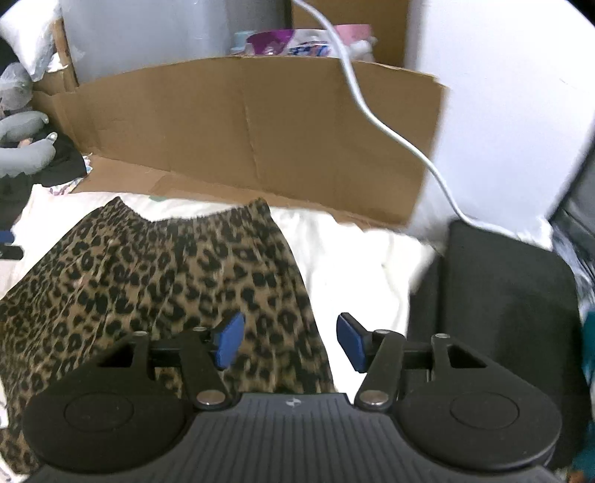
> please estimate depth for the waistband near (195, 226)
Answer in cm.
33.7 cm.
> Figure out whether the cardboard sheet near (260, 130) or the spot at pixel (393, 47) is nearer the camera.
The cardboard sheet near (260, 130).
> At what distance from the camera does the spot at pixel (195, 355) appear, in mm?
77 mm.
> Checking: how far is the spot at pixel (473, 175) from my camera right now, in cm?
28.2 cm.
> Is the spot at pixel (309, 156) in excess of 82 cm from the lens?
No.
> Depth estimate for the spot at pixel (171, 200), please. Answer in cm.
41.8 cm.
